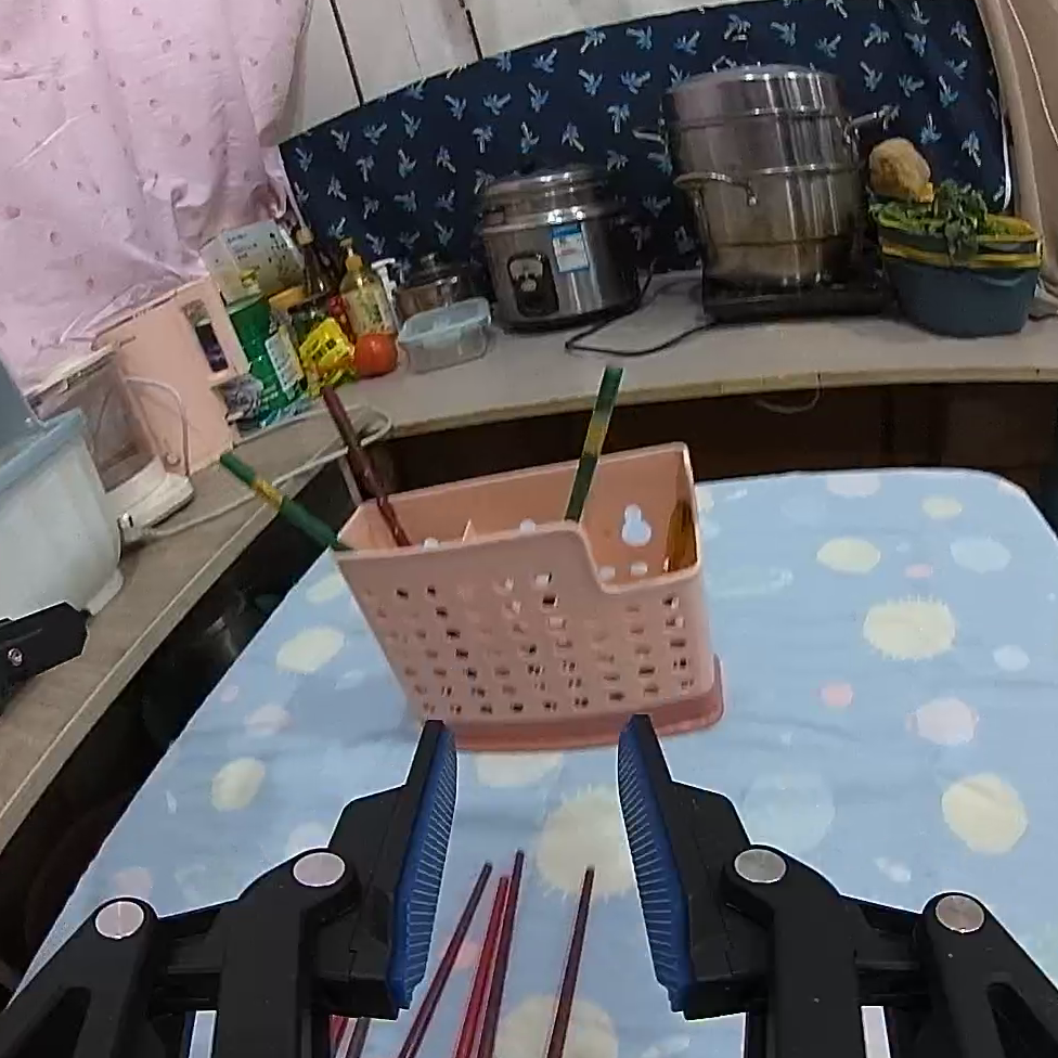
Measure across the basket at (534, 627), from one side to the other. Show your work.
Real size ≈ 15.8 cm
Edge pixels: (507, 473), (552, 748)
Size in pixels = √((552 - 507)² + (748 - 473)²) = 279 px
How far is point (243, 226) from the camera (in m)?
1.159
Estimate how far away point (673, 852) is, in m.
0.081
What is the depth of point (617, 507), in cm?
35.8
